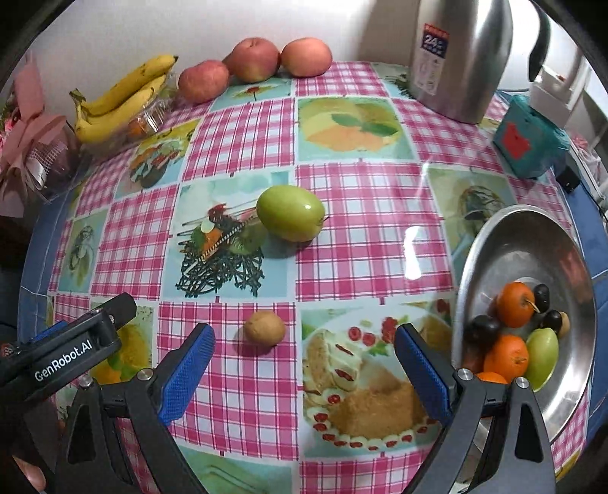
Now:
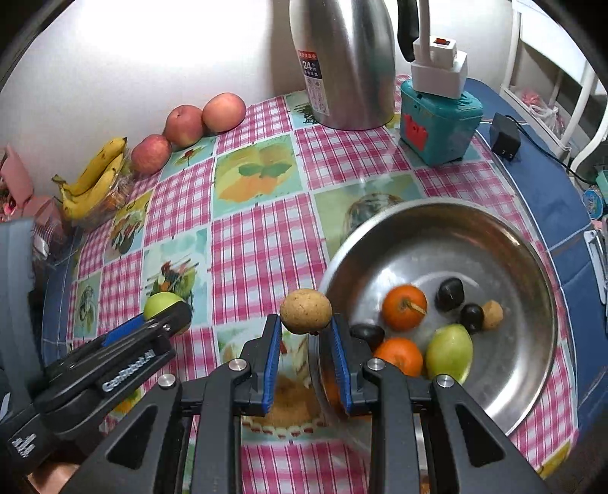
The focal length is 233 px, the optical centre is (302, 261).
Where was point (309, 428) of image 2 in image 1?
[408, 435]
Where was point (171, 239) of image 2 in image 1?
[229, 176]
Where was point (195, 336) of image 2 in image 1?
[263, 312]
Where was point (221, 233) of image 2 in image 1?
[312, 181]
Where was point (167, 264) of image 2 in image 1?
[220, 207]
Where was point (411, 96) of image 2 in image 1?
[525, 111]
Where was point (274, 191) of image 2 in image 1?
[380, 151]
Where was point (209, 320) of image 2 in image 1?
[290, 293]
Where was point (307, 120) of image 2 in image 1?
[402, 92]
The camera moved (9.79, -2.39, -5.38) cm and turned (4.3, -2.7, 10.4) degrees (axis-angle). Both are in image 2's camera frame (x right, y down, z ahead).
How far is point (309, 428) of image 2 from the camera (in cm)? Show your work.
In image 1: (408, 435)
Lens distortion: too large to triangulate
Depth by eye ≈ 16.1 cm
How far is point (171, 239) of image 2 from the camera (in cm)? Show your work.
In image 1: (229, 176)
Lens distortion: too large to triangulate
Depth by eye ≈ 26.7 cm
